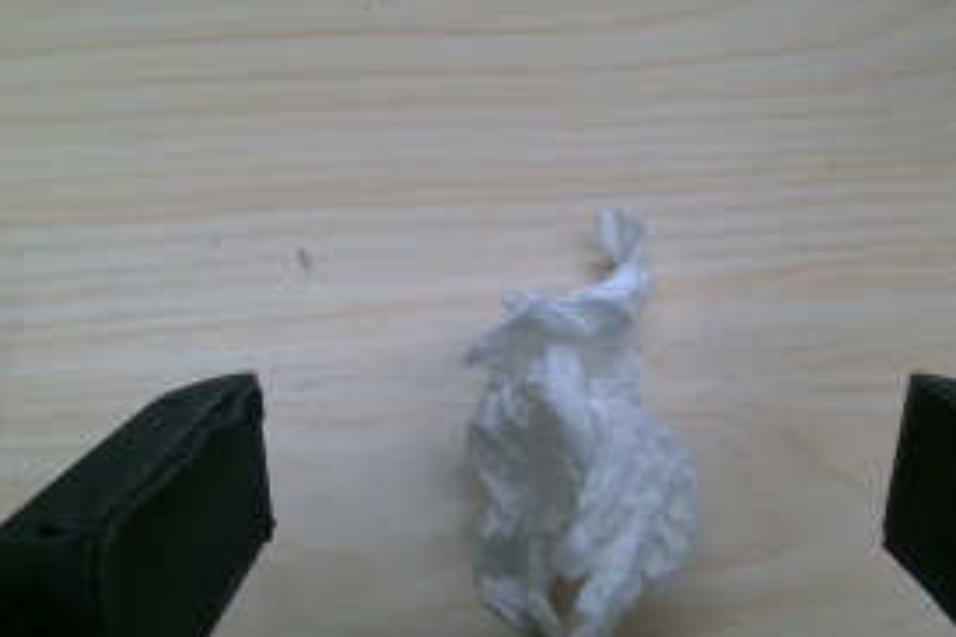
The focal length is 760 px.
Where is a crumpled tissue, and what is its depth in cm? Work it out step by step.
Position in the image: (576, 481)
Edge pixels: (471, 459), (681, 443)
Size in the image = sqrt((681 - 471)^2 + (459 - 443)^2) = 211 px
True size: about 3.2 cm
Depth = focal length * true size / size in the image = 760 * 3.2 / 211 = 11.5 cm
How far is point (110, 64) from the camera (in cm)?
17.8
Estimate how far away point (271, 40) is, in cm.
18.5
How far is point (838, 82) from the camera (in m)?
0.192
